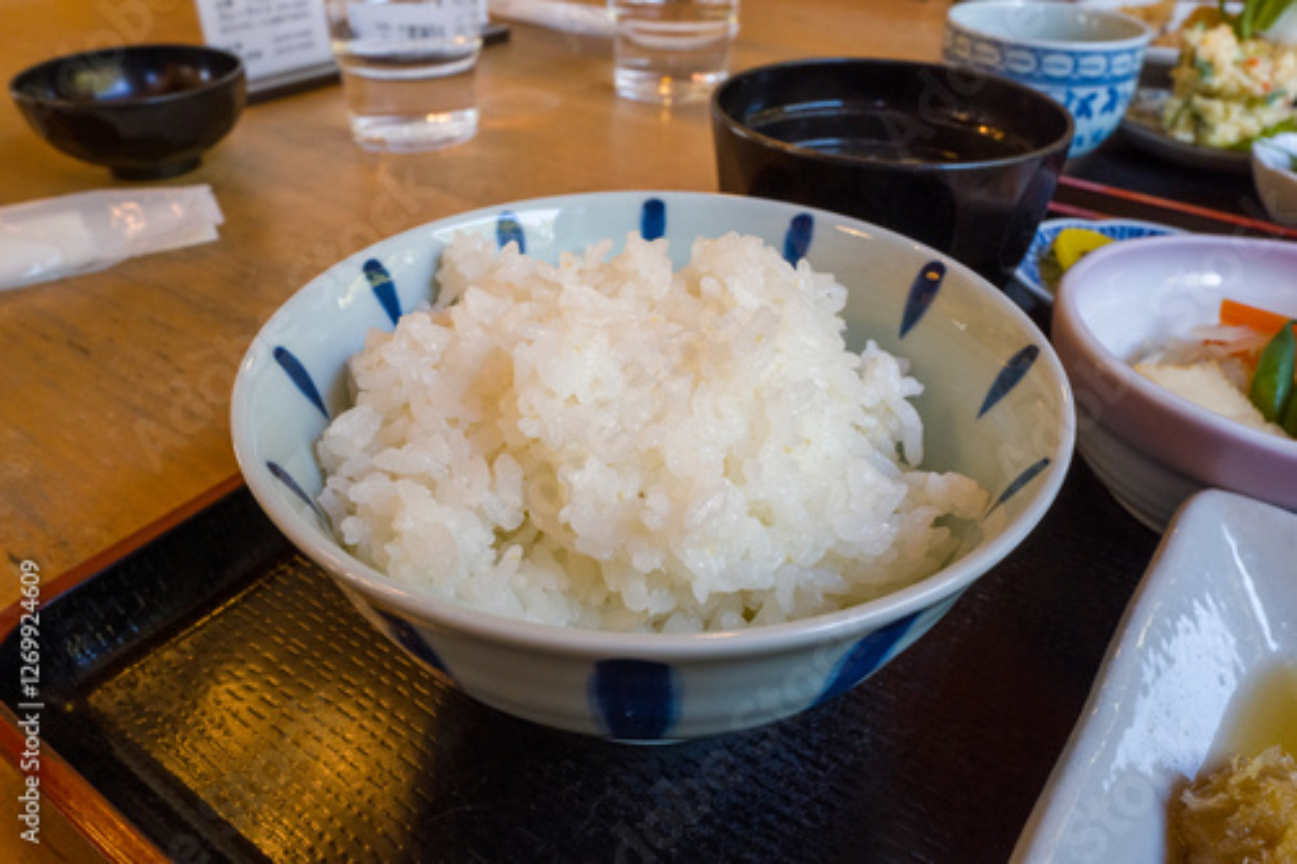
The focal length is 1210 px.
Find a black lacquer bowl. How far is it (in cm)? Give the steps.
Pixel: (898, 149)
Endpoints: (712, 112), (1057, 180)
Size in pixels = √((1057 - 712)² + (180 - 112)²) = 352 px
Real size ≈ 9.6 cm
Distance from the camera = focal length · real size / size in pixels = 1210 · 9.6 / 352 = 33.0 cm
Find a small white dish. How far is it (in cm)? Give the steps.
Pixel: (1059, 224)
Endpoints: (1015, 271), (1178, 229)
Size in pixels = √((1178 - 1015)² + (271 - 229)²) = 168 px
Real size ≈ 4.9 cm
Distance from the camera = focal length · real size / size in pixels = 1210 · 4.9 / 168 = 35.3 cm
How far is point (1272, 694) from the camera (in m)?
0.235
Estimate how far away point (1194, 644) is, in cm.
23.0
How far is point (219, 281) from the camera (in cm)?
36.3
